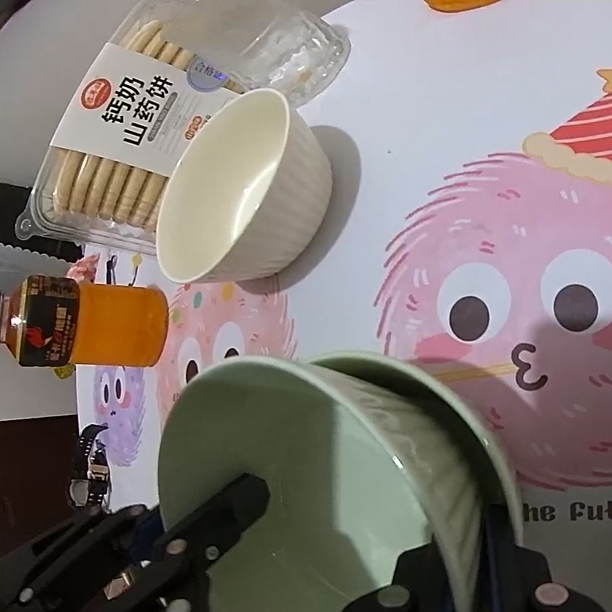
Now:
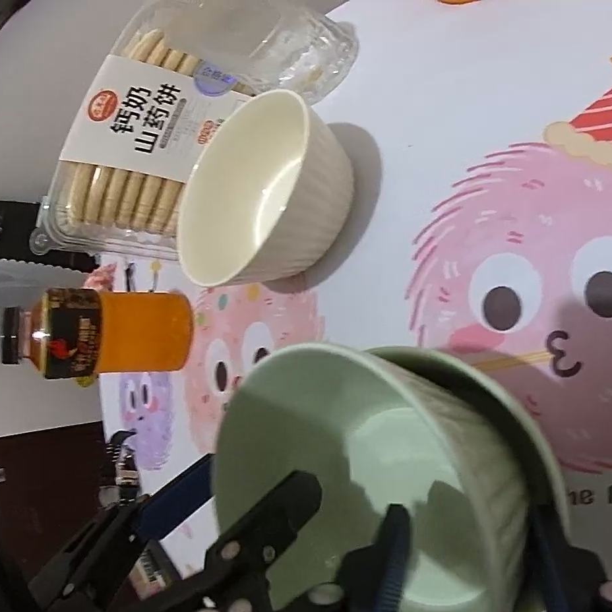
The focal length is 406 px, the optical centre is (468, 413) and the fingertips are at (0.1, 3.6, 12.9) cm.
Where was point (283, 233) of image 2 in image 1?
[258, 233]
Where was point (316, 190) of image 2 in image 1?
[294, 191]
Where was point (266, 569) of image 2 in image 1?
[208, 567]
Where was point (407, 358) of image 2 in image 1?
[365, 367]
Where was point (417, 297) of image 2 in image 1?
[386, 304]
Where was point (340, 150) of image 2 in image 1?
[321, 153]
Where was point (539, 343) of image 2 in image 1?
[504, 355]
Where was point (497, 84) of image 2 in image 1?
[481, 94]
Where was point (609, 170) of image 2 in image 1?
[586, 182]
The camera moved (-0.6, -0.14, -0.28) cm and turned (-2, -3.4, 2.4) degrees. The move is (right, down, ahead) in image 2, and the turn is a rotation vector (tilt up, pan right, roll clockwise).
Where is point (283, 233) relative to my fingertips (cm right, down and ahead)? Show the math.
In image 1: (258, 233)
Lens distortion: too large to triangulate
Depth by eye ~ 15.7 cm
Right of the camera ~ -8.4 cm
Down from the camera ~ -8.2 cm
From the fingertips = (right, down, depth) - fingertips = (-8.4, -8.2, 15.7) - (0.1, 3.6, 12.9) = (-8.5, -11.8, 2.8) cm
Is that point where the fingertips would close? no
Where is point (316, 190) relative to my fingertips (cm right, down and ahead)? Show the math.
In image 1: (294, 191)
Lens distortion: too large to triangulate
Depth by eye ~ 15.8 cm
Right of the camera ~ -7.0 cm
Down from the camera ~ -10.3 cm
From the fingertips = (right, down, depth) - fingertips = (-7.0, -10.3, 15.8) - (0.1, 3.6, 12.9) = (-7.1, -13.9, 2.9) cm
Is that point where the fingertips would close? no
